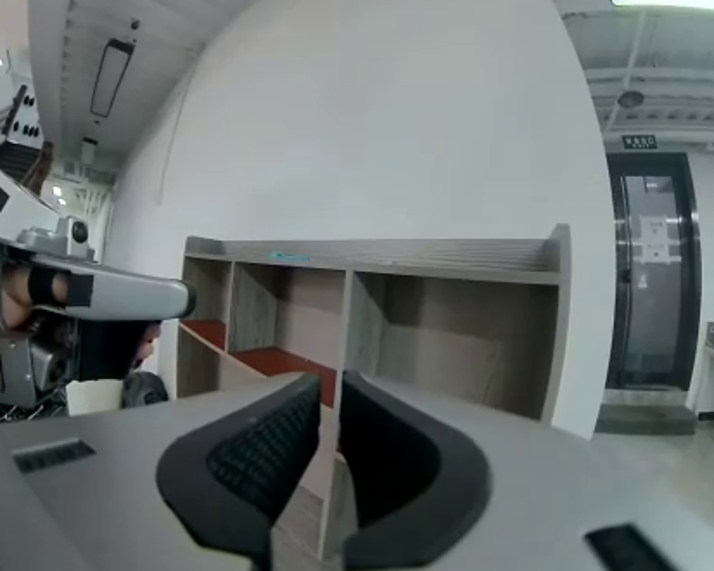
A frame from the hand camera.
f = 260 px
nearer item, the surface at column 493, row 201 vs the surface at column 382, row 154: surface at column 493, row 201
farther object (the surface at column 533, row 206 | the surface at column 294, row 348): surface at column 294, row 348
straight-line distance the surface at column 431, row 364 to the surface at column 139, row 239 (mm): 2191
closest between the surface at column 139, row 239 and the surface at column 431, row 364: surface at column 431, row 364
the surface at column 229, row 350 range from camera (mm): 537
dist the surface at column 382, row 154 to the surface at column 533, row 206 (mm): 298
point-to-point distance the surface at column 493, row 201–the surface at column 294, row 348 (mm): 508
